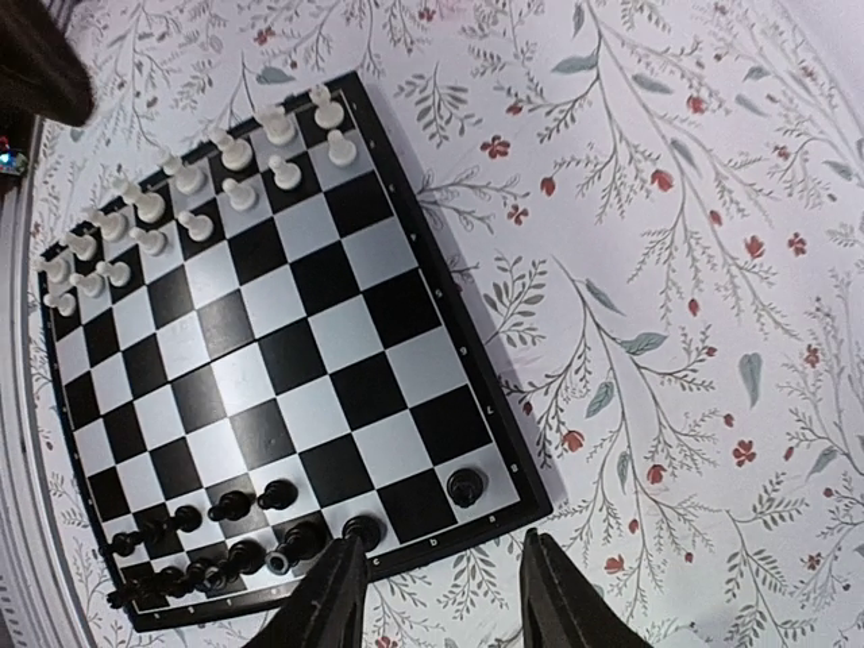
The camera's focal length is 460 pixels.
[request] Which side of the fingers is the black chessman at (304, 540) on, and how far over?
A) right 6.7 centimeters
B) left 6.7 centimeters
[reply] B) left 6.7 centimeters
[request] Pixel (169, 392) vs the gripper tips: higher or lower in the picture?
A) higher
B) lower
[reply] A) higher
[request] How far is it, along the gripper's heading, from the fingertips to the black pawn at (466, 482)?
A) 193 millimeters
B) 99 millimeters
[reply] B) 99 millimeters
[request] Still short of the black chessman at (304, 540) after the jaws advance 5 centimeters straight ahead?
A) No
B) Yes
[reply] B) Yes
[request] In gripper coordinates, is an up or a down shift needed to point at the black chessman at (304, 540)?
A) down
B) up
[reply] A) down
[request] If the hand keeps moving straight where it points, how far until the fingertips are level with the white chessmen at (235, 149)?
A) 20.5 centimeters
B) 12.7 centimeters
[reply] A) 20.5 centimeters
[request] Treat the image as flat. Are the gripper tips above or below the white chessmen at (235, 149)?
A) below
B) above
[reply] A) below
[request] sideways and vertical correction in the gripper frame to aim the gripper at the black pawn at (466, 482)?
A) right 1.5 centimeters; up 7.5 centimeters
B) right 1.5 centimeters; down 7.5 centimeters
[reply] B) right 1.5 centimeters; down 7.5 centimeters
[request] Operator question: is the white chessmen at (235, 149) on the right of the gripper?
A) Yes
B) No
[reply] B) No
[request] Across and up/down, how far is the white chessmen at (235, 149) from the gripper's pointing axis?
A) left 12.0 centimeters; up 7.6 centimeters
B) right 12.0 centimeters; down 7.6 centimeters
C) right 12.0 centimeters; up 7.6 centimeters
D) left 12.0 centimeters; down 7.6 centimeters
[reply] A) left 12.0 centimeters; up 7.6 centimeters
